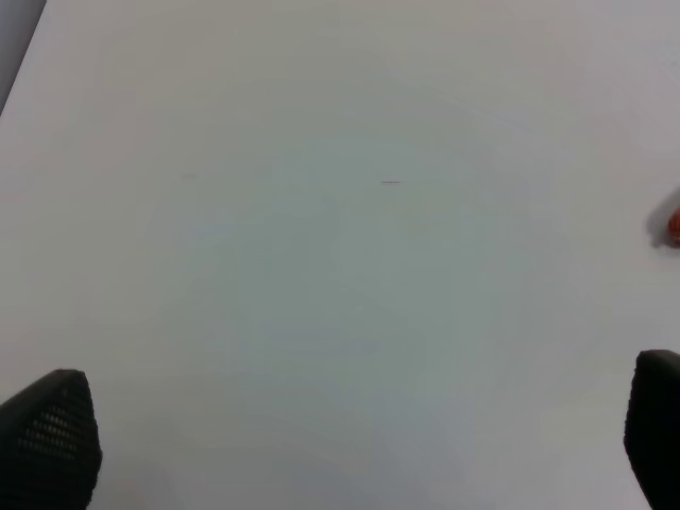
Where along the depth axis is the spot at 307,241, counting from the camera? Use a full sentence.
=> In this image, the depth of the spot at 307,241 is roughly 42.4 centimeters.
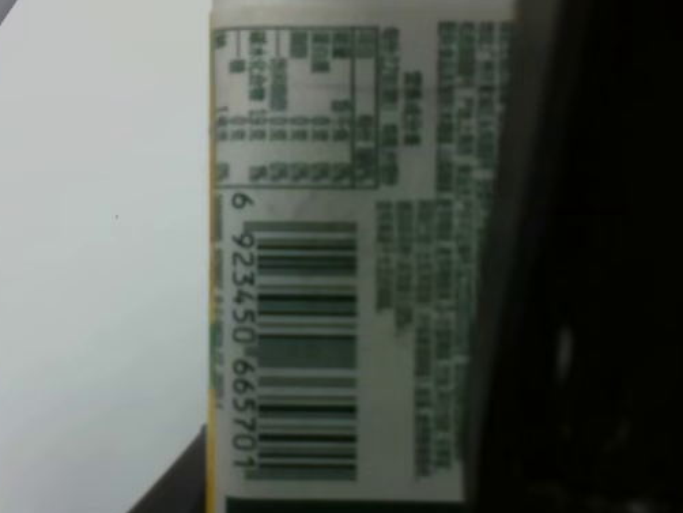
Where along the depth axis is the spot at 321,19, counting from the camera? Use a full sentence.
=> In this image, the depth of the spot at 321,19 is roughly 8.1 centimeters.
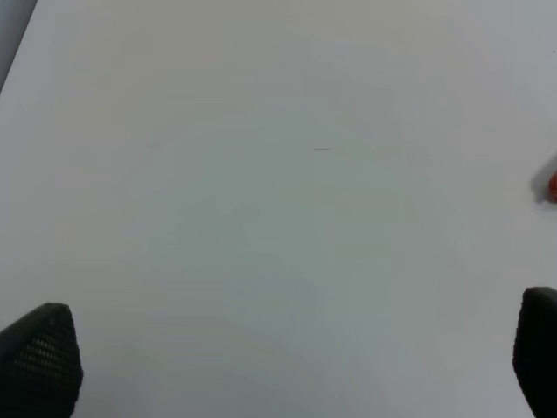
Where along the depth axis is the spot at 248,149, counting from the camera? Use a full sentence.
=> In this image, the depth of the spot at 248,149 is roughly 44.9 centimeters.
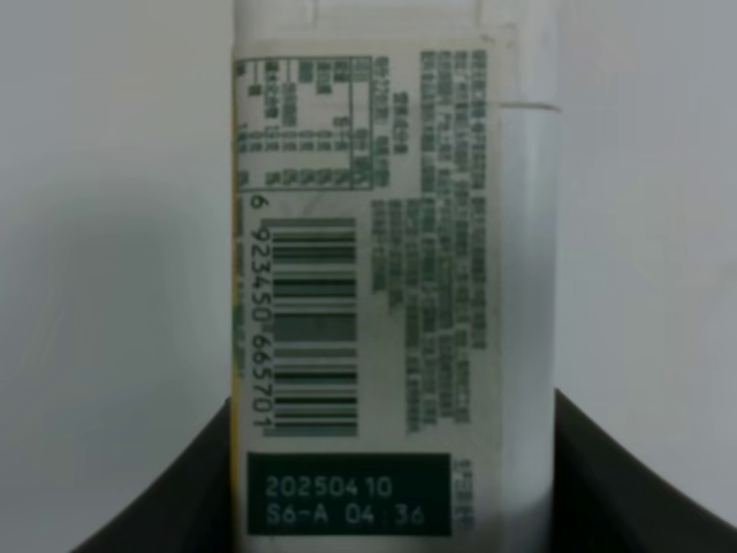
Where along the depth axis is the spot at 194,272, counting from the camera? Use a full sentence.
=> In this image, the depth of the spot at 194,272 is roughly 25.3 centimeters.
